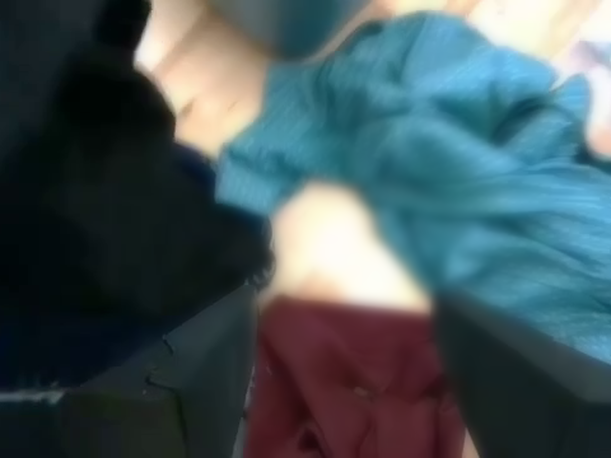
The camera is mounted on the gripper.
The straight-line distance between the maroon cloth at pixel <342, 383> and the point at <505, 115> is 244 mm.
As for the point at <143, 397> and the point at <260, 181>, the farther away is the point at <260, 181>.
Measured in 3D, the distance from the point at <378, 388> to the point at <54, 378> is 250 mm.
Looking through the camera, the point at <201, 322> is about 83 mm away.
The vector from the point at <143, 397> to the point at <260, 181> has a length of 287 mm.
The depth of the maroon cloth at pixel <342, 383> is 332 mm.
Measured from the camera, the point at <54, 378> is 304 mm away.
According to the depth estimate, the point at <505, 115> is 307 mm from the camera.
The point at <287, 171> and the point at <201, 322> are 269 mm apart.
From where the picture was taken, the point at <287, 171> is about 344 mm away.
